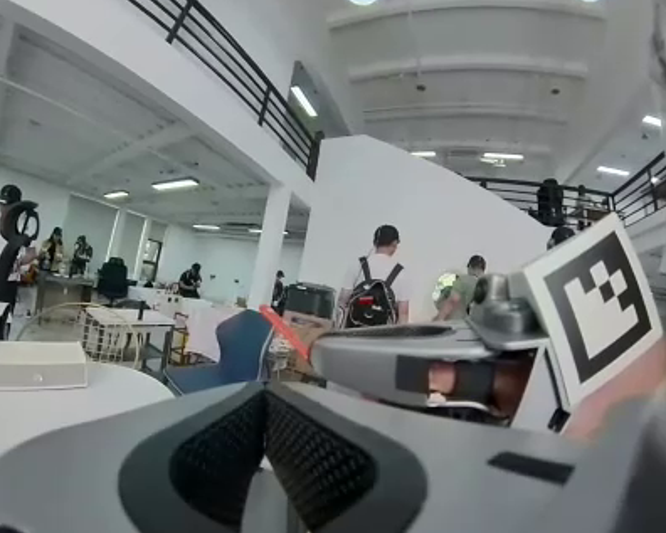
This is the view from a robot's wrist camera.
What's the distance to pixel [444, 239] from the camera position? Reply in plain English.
3.61 meters or so.
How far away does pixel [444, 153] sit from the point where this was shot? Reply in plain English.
The depth is 7.76 meters.
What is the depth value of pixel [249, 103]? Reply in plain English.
The depth is 2.68 meters.
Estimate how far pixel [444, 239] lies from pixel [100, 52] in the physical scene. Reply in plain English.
I get 4.22 meters.
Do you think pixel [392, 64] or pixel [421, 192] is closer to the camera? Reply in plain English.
Going with pixel [421, 192].
